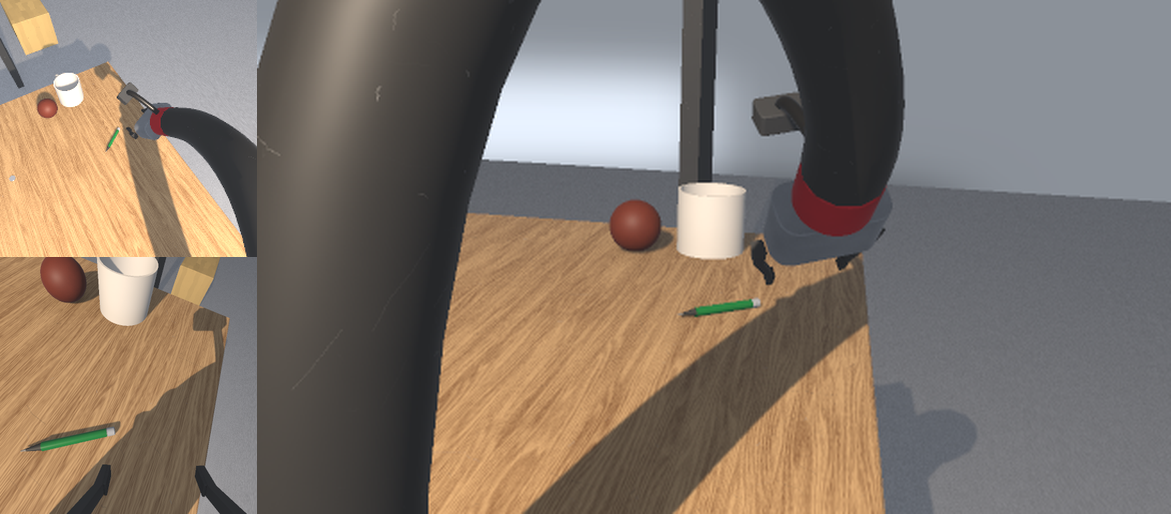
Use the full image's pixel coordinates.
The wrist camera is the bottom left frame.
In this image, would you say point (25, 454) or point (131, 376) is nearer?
point (25, 454)

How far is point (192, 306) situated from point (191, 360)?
0.145m

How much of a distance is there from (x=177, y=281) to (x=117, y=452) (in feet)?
5.292

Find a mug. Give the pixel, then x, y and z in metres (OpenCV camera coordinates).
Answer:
(126, 290), at (-0.003, -0.132, 0.224)

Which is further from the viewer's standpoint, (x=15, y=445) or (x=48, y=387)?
(x=48, y=387)

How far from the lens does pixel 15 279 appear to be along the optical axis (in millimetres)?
302

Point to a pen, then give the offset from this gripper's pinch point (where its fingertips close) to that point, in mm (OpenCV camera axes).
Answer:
(72, 439), offset (-81, -13, 44)

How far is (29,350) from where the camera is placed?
0.235m

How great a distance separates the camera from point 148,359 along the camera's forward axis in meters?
0.249

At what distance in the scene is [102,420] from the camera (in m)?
0.199

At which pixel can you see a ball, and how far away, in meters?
[64,278], 0.237 meters

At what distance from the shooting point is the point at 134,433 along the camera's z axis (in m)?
0.195

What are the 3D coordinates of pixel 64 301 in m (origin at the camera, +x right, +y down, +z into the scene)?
(-0.105, -0.137, 0.270)

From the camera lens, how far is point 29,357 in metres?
0.230

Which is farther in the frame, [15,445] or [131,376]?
[131,376]

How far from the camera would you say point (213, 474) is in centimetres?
83.4

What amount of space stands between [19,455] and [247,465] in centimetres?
112.5

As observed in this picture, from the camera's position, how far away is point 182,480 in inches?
6.91

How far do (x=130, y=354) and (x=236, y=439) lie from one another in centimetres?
102.5

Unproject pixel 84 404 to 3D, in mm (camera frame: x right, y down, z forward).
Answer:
(-54, 24, 206)
